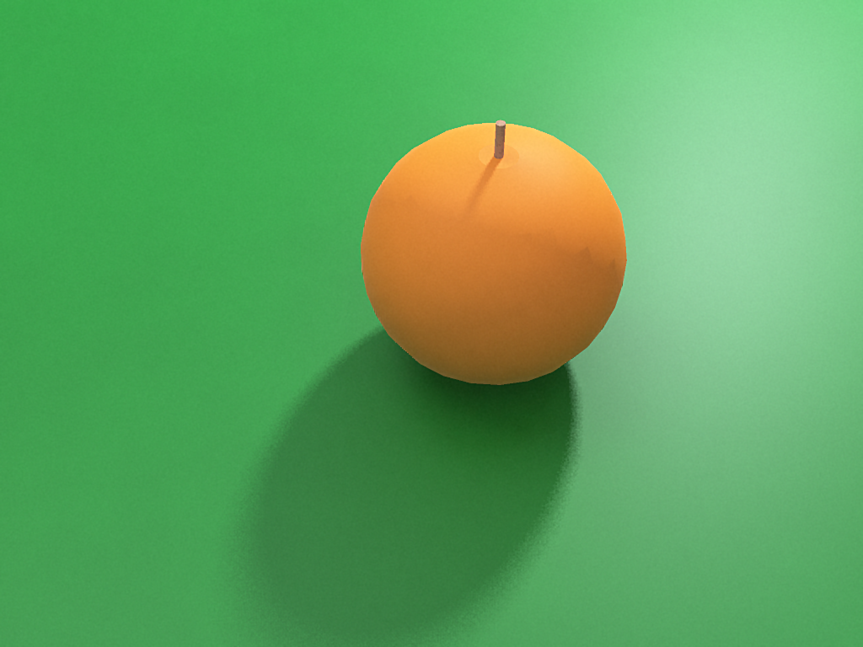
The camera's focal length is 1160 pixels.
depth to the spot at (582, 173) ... 301 millimetres
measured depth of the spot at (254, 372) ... 334 millimetres
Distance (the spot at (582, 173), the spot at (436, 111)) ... 136 millimetres
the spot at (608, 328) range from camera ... 348 millimetres
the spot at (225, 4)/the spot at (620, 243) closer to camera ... The spot at (620, 243)
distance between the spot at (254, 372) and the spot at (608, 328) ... 105 millimetres
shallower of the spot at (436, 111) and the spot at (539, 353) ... The spot at (539, 353)
